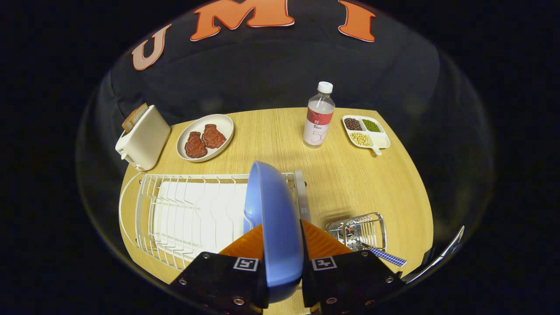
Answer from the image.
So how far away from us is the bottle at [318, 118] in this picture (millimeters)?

262 millimeters.

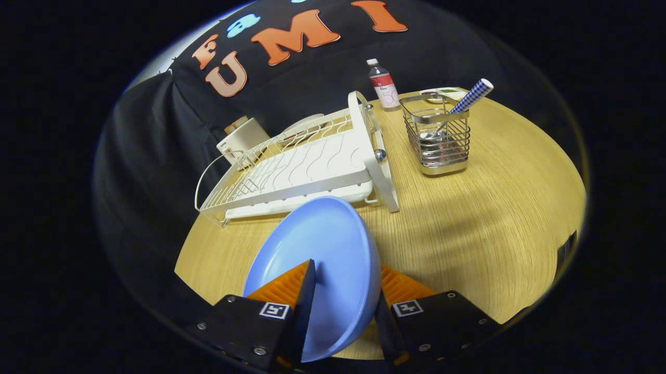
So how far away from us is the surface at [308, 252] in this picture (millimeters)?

166 millimeters.

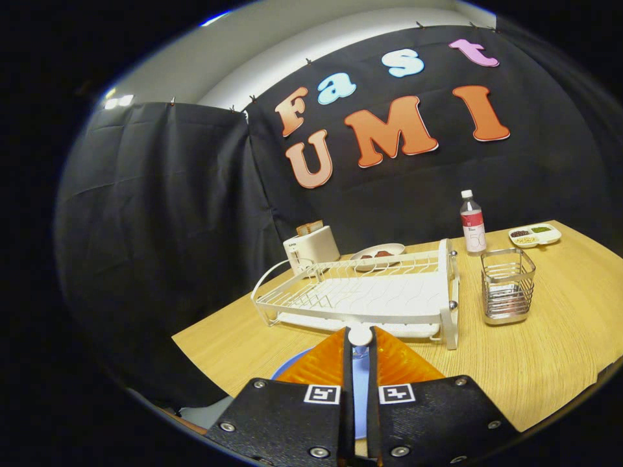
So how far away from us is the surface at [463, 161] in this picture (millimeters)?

577 millimeters.

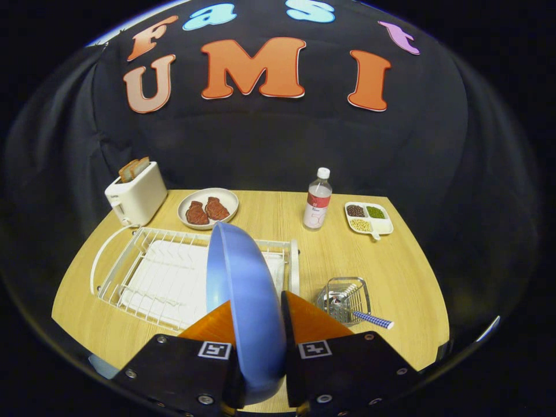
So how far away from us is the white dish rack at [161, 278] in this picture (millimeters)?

335 millimeters.

